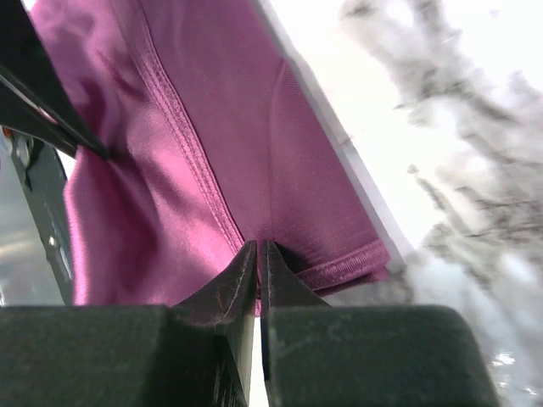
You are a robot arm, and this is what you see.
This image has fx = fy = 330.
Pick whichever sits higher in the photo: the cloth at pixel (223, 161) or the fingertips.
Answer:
the cloth at pixel (223, 161)
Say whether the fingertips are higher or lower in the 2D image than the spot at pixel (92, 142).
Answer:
lower
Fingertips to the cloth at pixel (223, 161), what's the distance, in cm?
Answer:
4.6
